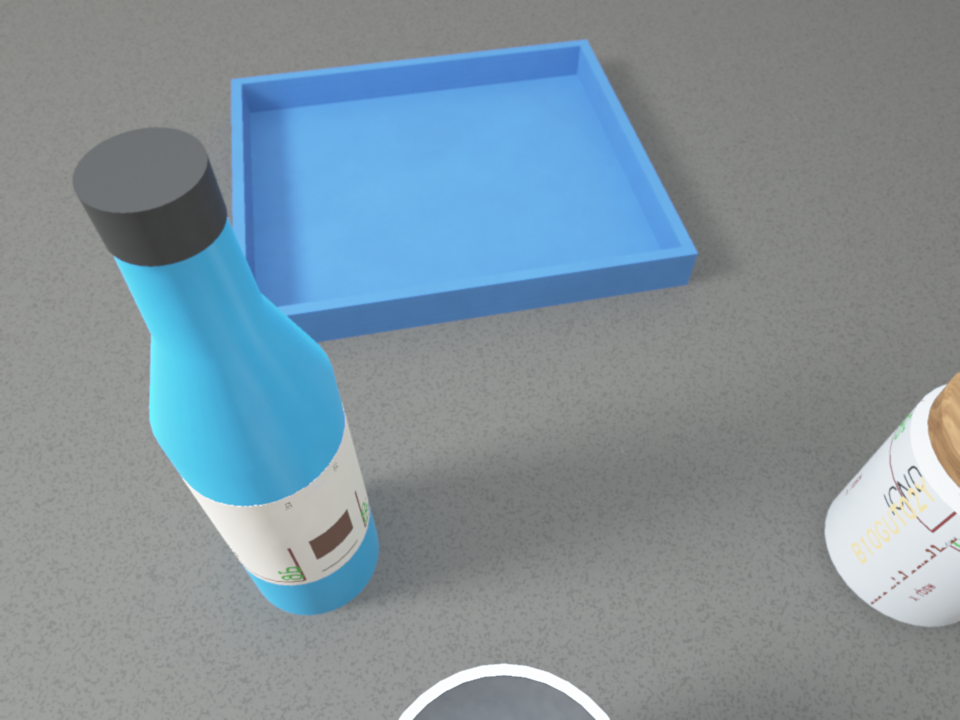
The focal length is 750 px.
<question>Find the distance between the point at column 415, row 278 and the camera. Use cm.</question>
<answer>45.8</answer>
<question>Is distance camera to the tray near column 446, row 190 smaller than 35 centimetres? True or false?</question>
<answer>False.</answer>
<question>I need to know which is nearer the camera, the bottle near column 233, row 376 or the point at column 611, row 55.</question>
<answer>bottle near column 233, row 376</answer>
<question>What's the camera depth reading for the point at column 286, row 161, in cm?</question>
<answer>52.3</answer>
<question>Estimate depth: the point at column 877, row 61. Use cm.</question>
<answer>60.3</answer>
